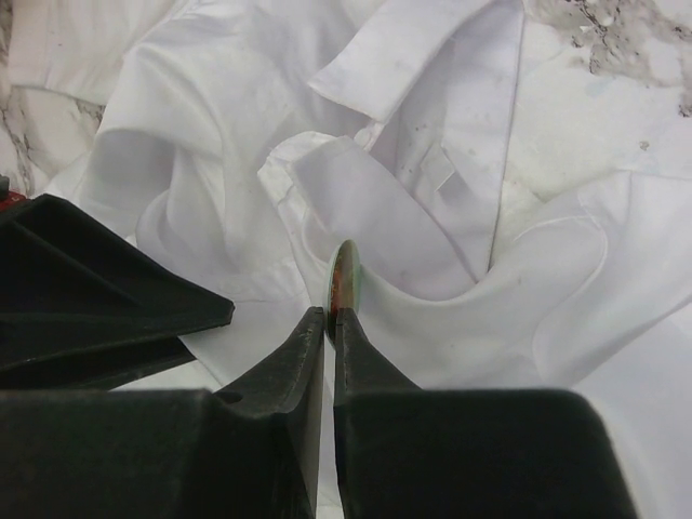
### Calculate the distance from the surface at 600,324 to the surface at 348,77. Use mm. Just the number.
175

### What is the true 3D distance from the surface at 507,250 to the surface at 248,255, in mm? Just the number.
138

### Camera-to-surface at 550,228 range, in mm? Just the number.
216

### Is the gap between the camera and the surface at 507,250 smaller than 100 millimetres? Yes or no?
no

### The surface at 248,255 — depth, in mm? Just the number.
231

